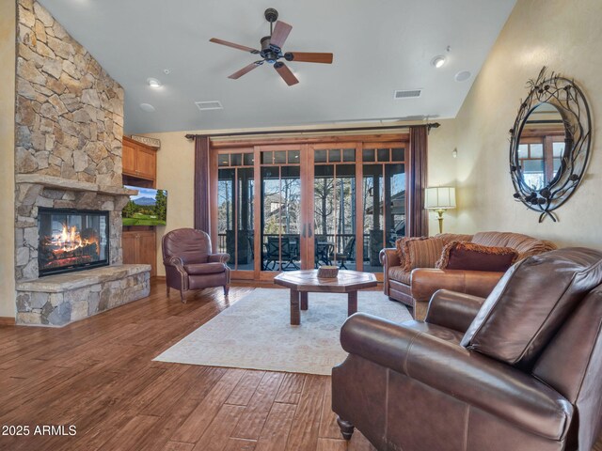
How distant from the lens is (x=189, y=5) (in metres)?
3.46

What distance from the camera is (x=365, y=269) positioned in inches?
219

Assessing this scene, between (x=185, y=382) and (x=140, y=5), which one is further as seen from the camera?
(x=140, y=5)

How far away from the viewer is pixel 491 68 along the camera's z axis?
3.81m

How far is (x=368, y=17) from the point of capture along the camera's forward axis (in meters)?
3.54

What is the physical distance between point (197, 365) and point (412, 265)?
2625mm

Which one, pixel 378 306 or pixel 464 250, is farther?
pixel 378 306

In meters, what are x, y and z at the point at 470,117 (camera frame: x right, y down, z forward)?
(2.44, -1.55, 4.47)

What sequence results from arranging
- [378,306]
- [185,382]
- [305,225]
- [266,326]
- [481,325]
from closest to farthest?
[481,325] → [185,382] → [266,326] → [378,306] → [305,225]

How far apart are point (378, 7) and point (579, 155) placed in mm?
2510

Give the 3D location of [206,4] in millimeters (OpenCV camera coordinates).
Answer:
(-1040, -2437, 3430)

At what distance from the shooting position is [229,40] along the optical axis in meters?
3.85

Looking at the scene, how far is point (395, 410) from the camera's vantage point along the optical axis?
48.5 inches

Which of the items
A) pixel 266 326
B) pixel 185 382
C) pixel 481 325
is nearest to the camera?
pixel 481 325

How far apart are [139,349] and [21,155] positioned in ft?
8.08

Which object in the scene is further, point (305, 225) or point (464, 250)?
point (305, 225)

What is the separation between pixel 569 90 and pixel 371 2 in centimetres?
214

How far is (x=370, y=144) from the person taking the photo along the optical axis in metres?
5.50

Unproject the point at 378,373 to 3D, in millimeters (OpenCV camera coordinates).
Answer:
(323, 617, 1299)

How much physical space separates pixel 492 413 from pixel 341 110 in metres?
4.79

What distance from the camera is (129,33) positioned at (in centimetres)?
386

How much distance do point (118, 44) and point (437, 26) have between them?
3963mm

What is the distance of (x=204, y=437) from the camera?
1552 millimetres
